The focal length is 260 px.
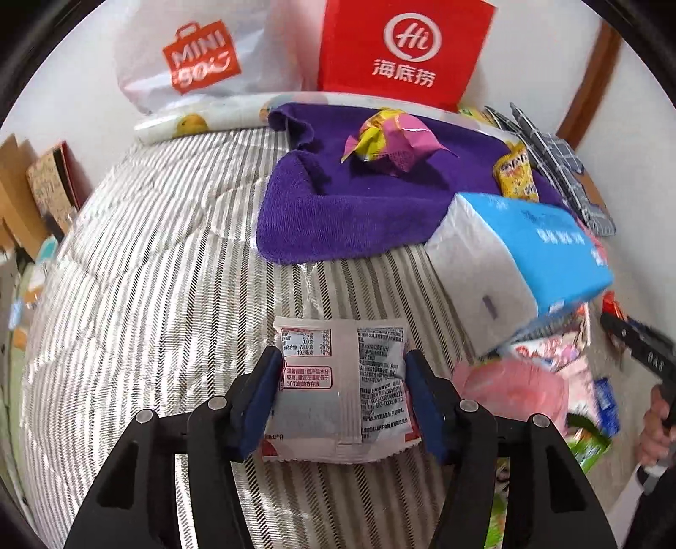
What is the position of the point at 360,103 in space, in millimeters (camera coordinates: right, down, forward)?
(21, -232, 269)

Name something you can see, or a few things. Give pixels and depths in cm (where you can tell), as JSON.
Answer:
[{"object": "purple towel", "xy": [359, 211], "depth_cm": 14.5}, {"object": "pink-yellow packet", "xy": [393, 139], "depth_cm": 18.1}, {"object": "striped bed cover", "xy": [148, 275], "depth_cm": 13.8}, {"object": "white snack packet", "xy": [338, 380], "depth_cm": 10.0}, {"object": "white shopping bag", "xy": [199, 55]}, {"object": "red paper bag", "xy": [402, 47]}]

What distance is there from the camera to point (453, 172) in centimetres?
26.4

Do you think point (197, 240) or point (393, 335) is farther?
point (197, 240)

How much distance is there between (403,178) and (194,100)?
0.280 metres

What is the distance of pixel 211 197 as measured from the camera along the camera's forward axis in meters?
0.188

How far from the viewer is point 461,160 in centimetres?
29.0

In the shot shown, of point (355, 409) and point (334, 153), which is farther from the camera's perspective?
point (334, 153)

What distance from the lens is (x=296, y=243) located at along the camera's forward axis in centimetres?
15.0

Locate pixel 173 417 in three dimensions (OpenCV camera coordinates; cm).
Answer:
(-5.5, 4.2, 6.3)

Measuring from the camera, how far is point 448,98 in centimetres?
31.2

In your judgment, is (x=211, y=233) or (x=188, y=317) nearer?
(x=188, y=317)

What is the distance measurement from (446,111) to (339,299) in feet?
1.142

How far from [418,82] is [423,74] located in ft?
0.062

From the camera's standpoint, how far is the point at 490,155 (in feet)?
1.045

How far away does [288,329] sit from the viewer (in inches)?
4.43

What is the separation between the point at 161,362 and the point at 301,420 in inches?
3.29

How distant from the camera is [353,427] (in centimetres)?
9.3
